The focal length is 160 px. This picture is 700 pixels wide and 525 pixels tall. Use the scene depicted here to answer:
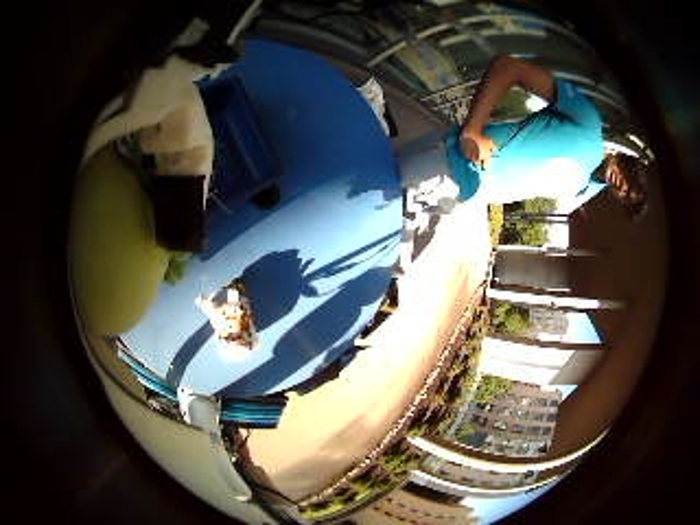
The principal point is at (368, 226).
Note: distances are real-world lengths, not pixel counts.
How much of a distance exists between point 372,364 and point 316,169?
2.253m

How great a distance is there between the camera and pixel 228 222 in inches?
10.45

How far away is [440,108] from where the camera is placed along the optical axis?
243.3 centimetres

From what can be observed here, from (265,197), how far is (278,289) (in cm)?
20.9

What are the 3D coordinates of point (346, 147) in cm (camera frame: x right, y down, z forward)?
(-6.1, -28.6, 45.5)

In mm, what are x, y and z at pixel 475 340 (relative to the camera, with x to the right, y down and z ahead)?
(3914, 3517, 4660)

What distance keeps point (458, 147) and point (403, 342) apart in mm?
2624

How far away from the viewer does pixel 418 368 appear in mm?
2778

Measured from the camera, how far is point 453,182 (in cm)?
52.1

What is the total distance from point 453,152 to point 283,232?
539mm

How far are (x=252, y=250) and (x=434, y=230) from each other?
114.11 inches

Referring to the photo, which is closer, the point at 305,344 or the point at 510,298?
the point at 305,344

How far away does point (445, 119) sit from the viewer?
2.713m

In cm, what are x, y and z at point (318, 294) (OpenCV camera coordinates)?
(-13.1, 14.0, 42.4)

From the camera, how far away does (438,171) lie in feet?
1.696

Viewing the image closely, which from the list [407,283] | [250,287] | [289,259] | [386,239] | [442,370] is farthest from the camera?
[442,370]

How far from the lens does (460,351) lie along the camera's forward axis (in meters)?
4.132

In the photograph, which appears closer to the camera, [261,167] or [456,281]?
[261,167]

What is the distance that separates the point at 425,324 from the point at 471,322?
12.701 feet

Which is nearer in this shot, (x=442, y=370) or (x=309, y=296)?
(x=309, y=296)

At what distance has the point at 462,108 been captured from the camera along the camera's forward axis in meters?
3.120

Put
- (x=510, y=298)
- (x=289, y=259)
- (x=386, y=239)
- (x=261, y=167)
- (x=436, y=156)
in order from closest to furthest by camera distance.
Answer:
(x=261, y=167) → (x=289, y=259) → (x=436, y=156) → (x=386, y=239) → (x=510, y=298)

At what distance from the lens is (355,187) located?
492mm
